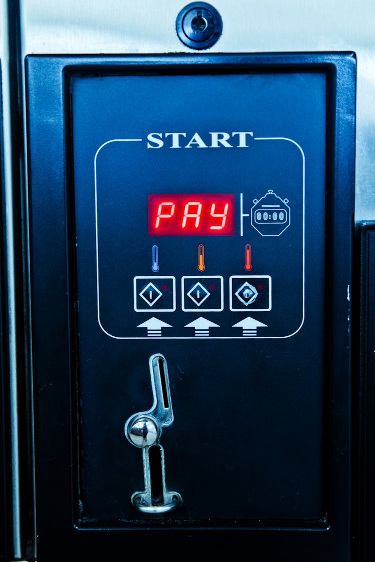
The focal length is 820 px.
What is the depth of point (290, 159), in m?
0.361
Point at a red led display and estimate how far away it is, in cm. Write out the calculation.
Location: (191, 215)
Opposite edges: (148, 215), (234, 214)
Size in pixels = √((234 - 148)² + (215 - 214)²) = 86 px
Physical size ≈ 3.8 cm
Distance = focal length × physical size / size in pixels = 820 × 3.8 / 86 = 36.2 cm
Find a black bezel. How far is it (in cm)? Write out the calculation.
Location: (61, 313)
Opposite edges: (156, 57), (183, 557)
Size in pixels = √((183 - 156)² + (557 - 57)²) = 501 px
Physical size ≈ 22.3 cm
Distance = focal length × physical size / size in pixels = 820 × 22.3 / 501 = 36.5 cm
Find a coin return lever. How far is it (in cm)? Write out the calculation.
Location: (150, 444)
Opposite edges: (153, 512), (155, 353)
Size in pixels = √((155 - 153)² + (512 - 353)²) = 159 px
Physical size ≈ 7.1 cm
Distance = focal length × physical size / size in pixels = 820 × 7.1 / 159 = 36.6 cm
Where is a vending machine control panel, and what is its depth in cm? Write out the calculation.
Location: (195, 289)
Opposite edges: (184, 57), (207, 537)
Size in pixels = √((207 - 184)² + (537 - 57)²) = 481 px
Physical size ≈ 21.5 cm
Distance = focal length × physical size / size in pixels = 820 × 21.5 / 481 = 36.7 cm
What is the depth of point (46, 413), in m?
0.367
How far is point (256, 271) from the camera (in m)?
0.365
